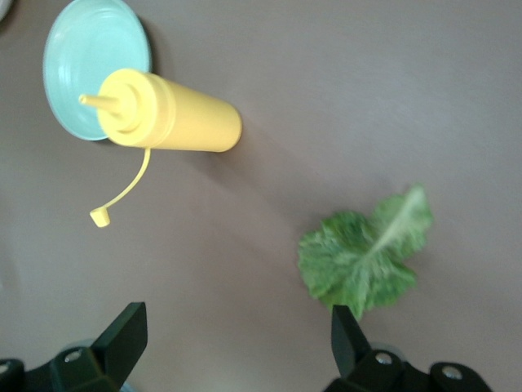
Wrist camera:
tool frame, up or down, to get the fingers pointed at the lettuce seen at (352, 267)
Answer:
Down
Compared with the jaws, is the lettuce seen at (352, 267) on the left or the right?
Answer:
Right
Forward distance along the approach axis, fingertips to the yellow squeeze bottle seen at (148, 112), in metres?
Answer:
Approximately 0.099 metres
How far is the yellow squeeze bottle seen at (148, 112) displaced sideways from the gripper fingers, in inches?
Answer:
Left 3.1 inches
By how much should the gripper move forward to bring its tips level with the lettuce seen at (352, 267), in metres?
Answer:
Approximately 0.179 metres
